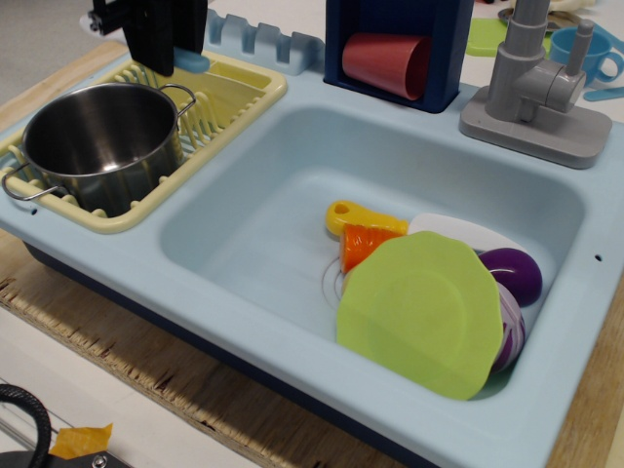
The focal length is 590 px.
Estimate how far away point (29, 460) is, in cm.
25.3
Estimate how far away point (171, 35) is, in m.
0.330
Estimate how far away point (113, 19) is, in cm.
29.8
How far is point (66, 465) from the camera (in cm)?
25.2
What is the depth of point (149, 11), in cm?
31.0
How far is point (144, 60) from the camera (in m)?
0.347
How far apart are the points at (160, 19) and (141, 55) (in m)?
0.036
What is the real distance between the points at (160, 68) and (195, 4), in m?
0.041
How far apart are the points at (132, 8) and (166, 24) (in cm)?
2.1
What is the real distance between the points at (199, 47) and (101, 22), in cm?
7.5
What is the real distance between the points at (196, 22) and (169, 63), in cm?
2.9
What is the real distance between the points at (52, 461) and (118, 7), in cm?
21.8
